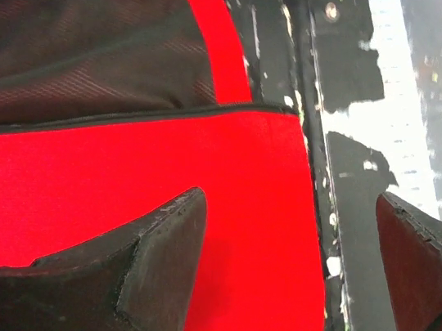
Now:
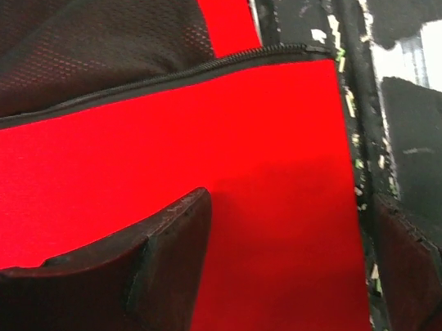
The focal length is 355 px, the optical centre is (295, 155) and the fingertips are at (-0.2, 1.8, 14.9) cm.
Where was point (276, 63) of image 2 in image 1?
[262, 112]
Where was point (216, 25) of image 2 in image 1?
[221, 84]
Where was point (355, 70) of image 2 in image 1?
[310, 125]
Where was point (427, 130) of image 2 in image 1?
[353, 164]
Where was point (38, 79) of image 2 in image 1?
[65, 94]
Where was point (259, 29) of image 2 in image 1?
[250, 91]
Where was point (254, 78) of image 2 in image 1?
[245, 120]
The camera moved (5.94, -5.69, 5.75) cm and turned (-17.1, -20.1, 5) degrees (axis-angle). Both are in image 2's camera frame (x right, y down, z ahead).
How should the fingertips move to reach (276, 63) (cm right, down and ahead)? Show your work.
In image 1: (262, 112)
Lens distortion: small
Without the rotation = (262, 112) rotated by (17.1, 20.1, -5) degrees = (383, -10)
Disparity in x = 383 - 276 = 107 px
Pixels from centre = 383 - 295 = 88 px
Depth = (focal length × move right - pixels from centre × move ahead) / disparity = (355 × 5.94 - 88 × 5.75) / 107 = (2108.7 - 506) / 107 = 1602.7 / 107 = 15.0 cm
Right of the camera = (x - centre x) × depth / focal length = (276 - 295) × 15.0 / 355 = -0.8 cm
Down from the camera = (y - centre y) × depth / focal length = (63 - 155) × 15.0 / 355 = -3.9 cm
From the fingertips = (right, down, depth) - fingertips = (-0.8, -3.9, 15.0) - (-0.2, 1.8, 14.9) = (-0.6, -5.7, 0.1) cm
Between the fingers? no
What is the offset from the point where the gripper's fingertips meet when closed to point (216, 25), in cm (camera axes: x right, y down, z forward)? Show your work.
In image 1: (221, 84)
Lens distortion: small
Without the rotation = (221, 84) rotated by (17.1, 20.1, -5) degrees = (335, -34)
Disparity in x = 335 - 216 = 119 px
Pixels from centre = 335 - 295 = 40 px
Depth = (focal length × move right - pixels from centre × move ahead) / disparity = (355 × 5.94 - 40 × 5.75) / 119 = (2108.7 - 230) / 119 = 1878.7 / 119 = 15.8 cm
Right of the camera = (x - centre x) × depth / focal length = (216 - 295) × 15.8 / 355 = -3.5 cm
Down from the camera = (y - centre y) × depth / focal length = (25 - 155) × 15.8 / 355 = -5.8 cm
From the fingertips = (right, down, depth) - fingertips = (-3.5, -5.8, 15.8) - (-0.2, 1.8, 14.9) = (-3.3, -7.6, 0.9) cm
Between the fingers? no
